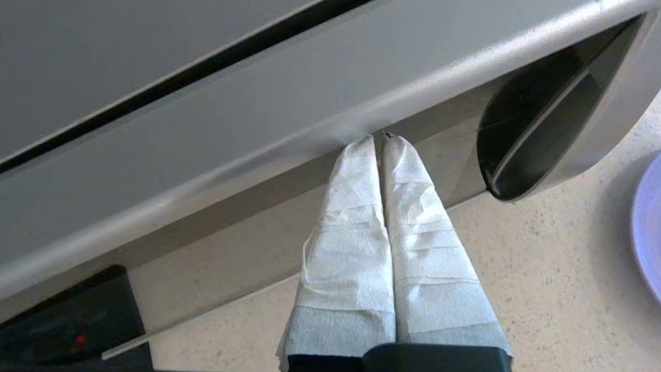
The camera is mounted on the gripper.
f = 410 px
Where along the depth axis is the point at [645, 145], counting from the camera in millimetres? Roughly is fine. Answer: 352
Please compute the straight-line distance between the point at [561, 272] and the point at [635, 243]. (in millimetres) Roughly is fine. Answer: 60
distance from the point at [645, 145] to the point at [538, 361] in millimetres? Roughly is fine. Answer: 211
what depth is the point at [651, 333] at
(in millimetres) Roughly is fine. Answer: 324
How far does the point at [522, 294] lie from the point of view of this shot in millimetres? Roughly is fine. Answer: 345
